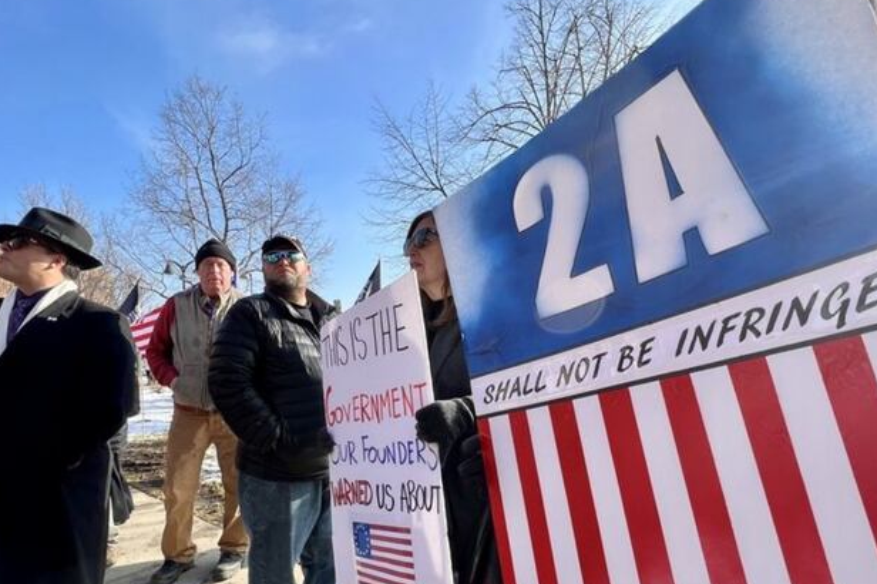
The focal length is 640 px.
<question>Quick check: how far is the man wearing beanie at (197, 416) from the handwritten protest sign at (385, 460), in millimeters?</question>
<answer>About 1901 mm, straight-line.</answer>
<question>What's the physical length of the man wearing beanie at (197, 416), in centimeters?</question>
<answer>Approximately 169 cm.</answer>
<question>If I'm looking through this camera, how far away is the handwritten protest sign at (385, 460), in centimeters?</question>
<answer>I'd say 150 cm.</answer>
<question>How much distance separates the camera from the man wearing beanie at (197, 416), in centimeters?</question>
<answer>About 310 cm.</answer>
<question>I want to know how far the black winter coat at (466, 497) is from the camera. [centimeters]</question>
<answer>Maybe 134 cm.</answer>
